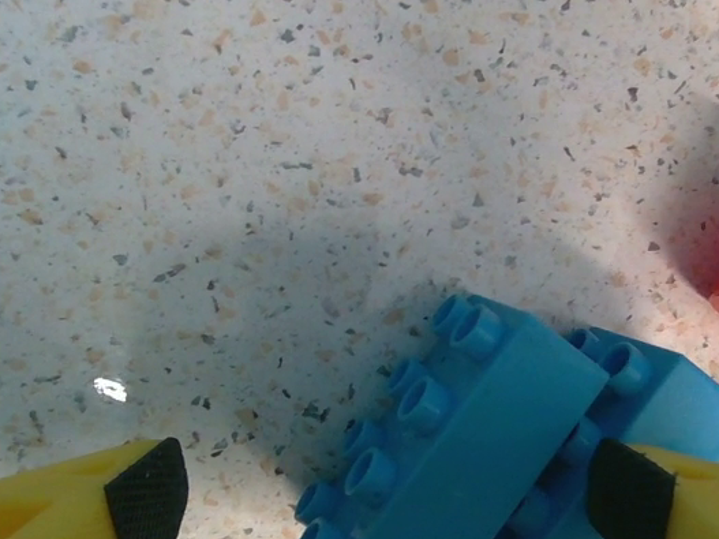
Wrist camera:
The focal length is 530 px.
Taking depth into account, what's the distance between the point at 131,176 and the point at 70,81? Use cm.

Roughly 2.2 centimeters

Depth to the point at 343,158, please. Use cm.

Roughly 11.4 centimeters

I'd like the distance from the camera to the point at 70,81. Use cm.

Roughly 10.8 centimeters

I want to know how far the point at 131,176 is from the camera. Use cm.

Roughly 11.0 centimeters

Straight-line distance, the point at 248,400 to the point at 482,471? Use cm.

Roughly 5.2 centimeters

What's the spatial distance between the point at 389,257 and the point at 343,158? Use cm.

Roughly 2.3 centimeters

